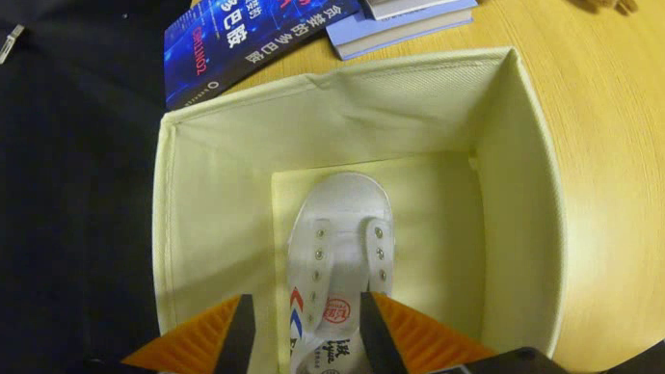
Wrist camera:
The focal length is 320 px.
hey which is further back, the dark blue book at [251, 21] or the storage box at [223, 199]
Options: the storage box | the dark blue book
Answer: the dark blue book
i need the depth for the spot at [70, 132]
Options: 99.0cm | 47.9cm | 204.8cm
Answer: 47.9cm
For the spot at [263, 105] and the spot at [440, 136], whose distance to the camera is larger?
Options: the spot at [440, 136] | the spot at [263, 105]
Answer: the spot at [440, 136]
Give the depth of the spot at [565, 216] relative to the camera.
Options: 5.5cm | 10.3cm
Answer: 10.3cm
